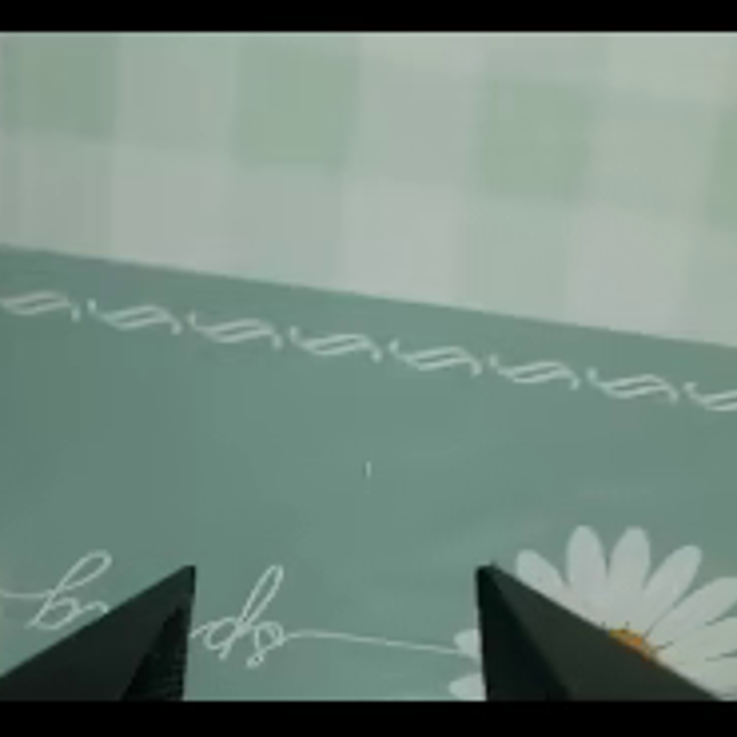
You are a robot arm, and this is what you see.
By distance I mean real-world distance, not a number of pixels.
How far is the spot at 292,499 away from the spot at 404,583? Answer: About 6 centimetres.
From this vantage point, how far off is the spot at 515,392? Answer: Somewhere near 34 centimetres.
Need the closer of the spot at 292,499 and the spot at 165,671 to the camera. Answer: It looks like the spot at 165,671 is nearer.
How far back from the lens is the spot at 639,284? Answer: That's 33 centimetres.
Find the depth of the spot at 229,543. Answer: Approximately 35 centimetres.
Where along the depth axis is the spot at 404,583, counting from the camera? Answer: Roughly 35 centimetres.
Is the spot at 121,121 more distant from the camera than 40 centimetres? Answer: nope
